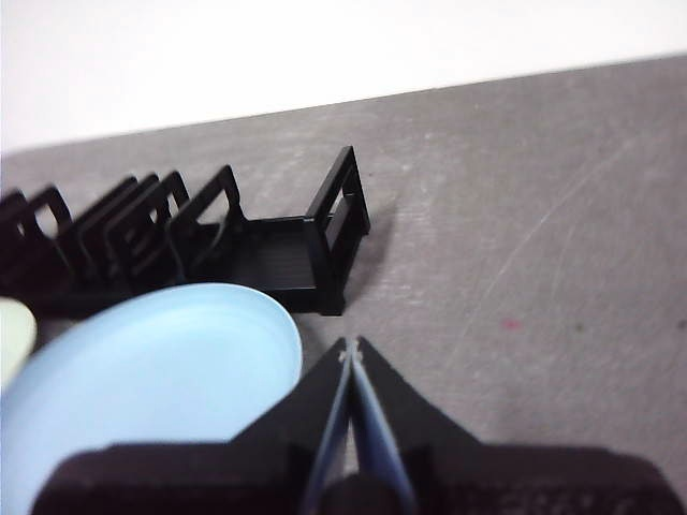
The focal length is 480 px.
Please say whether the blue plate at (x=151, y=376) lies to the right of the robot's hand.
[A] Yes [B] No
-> [B]
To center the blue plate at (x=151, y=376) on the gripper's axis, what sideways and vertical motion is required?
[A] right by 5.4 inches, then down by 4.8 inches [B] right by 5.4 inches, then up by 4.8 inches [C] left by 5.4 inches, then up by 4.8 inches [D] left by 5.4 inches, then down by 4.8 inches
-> [D]
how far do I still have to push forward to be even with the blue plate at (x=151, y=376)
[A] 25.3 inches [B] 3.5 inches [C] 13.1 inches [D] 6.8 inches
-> [D]
